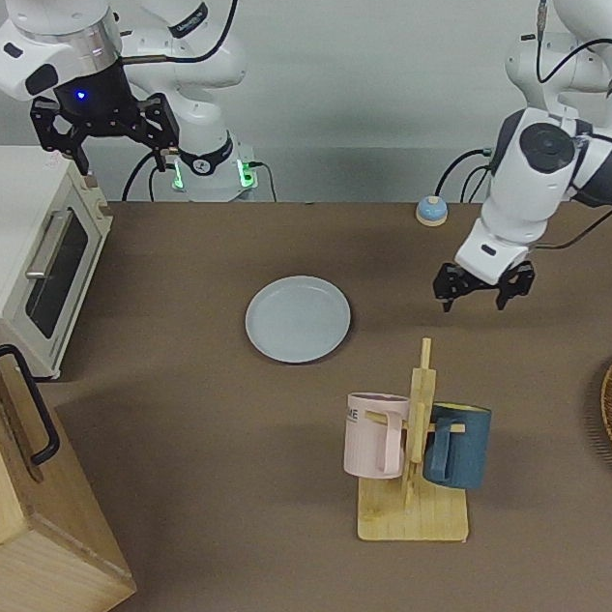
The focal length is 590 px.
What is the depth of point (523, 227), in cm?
75.8
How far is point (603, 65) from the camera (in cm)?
113.5
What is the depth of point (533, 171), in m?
0.69
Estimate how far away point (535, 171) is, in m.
0.69
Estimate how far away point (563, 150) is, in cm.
68.8
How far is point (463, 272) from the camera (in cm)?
88.7
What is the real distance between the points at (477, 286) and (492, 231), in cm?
13.3
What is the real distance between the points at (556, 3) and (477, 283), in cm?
39.9
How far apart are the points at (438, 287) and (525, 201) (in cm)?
24.1
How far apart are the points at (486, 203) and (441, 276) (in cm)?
15.2
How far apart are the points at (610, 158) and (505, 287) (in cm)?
24.7
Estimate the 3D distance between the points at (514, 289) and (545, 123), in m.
0.31
